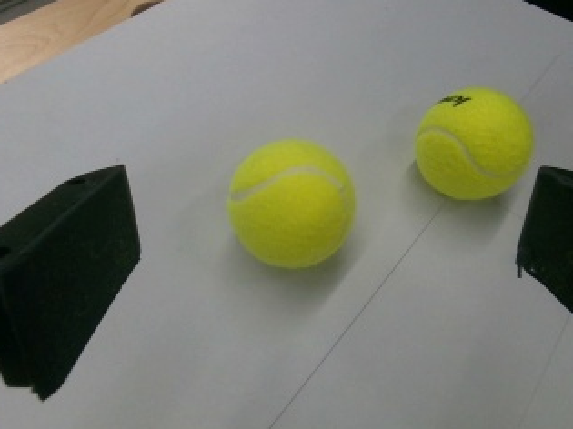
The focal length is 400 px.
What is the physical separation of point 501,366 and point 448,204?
0.331ft

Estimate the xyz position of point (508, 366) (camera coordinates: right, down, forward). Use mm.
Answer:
(116, 80, 200)

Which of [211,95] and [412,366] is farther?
[211,95]

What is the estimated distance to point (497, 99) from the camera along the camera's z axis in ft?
0.694

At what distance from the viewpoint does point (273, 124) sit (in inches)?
11.19

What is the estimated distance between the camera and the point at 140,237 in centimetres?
23.3

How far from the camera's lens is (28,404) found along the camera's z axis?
18.6 cm

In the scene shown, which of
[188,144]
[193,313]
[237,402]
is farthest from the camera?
[188,144]

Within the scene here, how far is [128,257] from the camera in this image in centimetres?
8.8

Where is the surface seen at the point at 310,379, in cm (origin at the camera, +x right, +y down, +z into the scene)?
(1.2, 8.2, 19.5)

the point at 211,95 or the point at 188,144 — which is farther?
the point at 211,95

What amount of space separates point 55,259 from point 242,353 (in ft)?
0.487

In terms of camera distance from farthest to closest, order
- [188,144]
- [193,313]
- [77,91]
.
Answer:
[77,91]
[188,144]
[193,313]

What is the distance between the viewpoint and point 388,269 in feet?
0.746

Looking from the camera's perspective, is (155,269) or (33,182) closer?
(155,269)

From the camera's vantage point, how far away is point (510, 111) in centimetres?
20.7

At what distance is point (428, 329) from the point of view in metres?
0.209

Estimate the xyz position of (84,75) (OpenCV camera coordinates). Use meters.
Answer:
(-0.153, -0.106, 0.304)

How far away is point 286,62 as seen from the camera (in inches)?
12.63

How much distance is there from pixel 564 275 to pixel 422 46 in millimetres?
314

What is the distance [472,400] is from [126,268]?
0.183m

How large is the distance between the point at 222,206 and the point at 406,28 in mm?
246

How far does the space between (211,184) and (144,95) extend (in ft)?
0.321
